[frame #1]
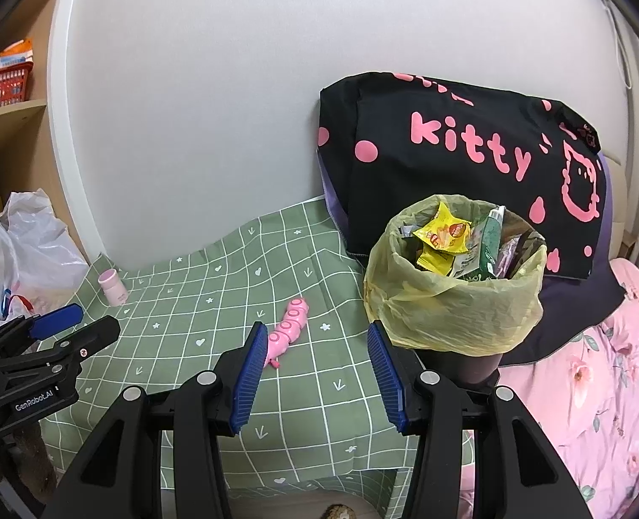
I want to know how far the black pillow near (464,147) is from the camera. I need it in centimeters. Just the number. 36.4
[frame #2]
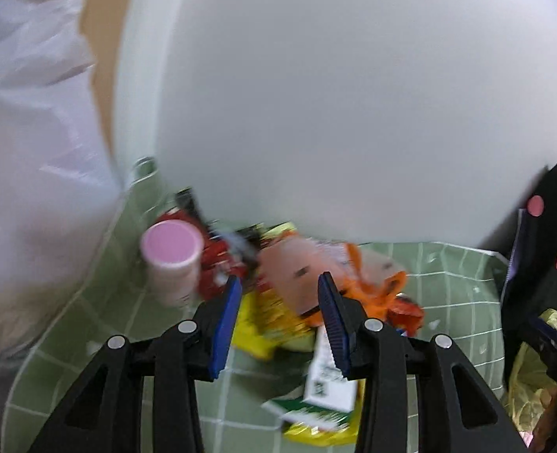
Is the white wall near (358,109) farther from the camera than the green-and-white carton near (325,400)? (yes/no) yes
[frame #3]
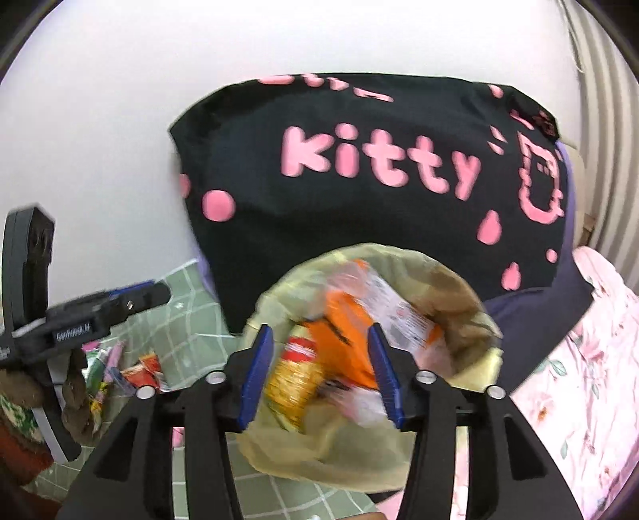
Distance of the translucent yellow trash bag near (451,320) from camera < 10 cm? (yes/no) no
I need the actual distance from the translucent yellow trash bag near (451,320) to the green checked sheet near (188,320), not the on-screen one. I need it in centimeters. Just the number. 32.6
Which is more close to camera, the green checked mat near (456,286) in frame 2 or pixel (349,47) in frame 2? pixel (349,47) in frame 2
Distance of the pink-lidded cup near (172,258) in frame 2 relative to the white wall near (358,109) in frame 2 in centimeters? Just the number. 20.1
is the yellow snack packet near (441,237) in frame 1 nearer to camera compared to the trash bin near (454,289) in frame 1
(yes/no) no
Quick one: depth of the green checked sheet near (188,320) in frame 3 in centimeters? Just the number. 31.1
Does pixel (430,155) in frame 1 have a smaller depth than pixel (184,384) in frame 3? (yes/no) no
